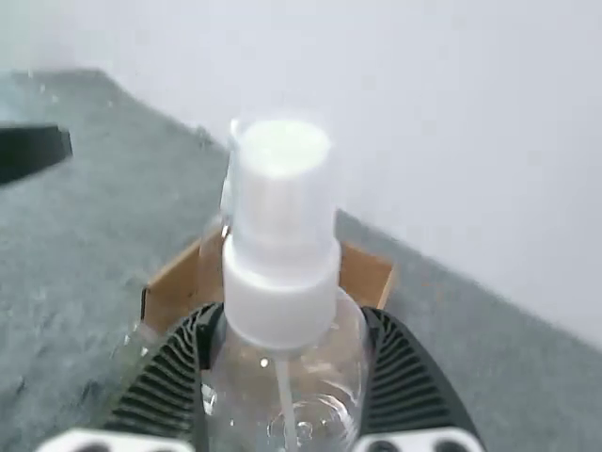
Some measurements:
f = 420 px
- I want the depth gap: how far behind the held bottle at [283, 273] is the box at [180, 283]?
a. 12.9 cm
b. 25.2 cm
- b
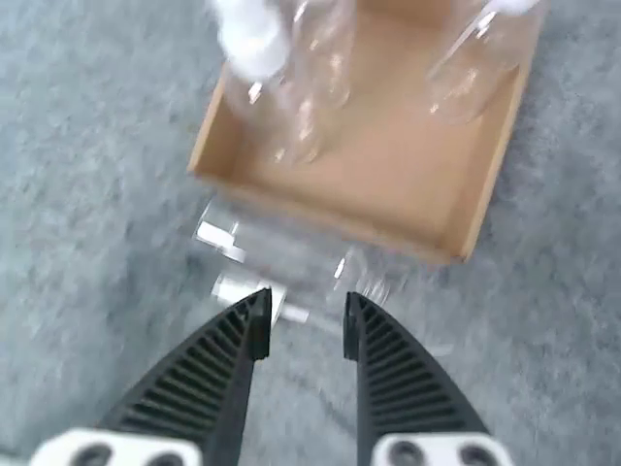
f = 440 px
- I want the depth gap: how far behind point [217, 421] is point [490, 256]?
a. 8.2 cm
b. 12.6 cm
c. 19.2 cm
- c
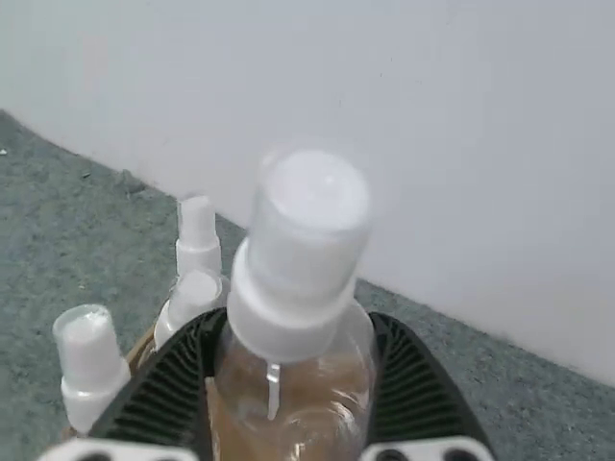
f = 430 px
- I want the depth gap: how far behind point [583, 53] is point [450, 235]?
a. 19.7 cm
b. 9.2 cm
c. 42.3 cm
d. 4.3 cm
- b
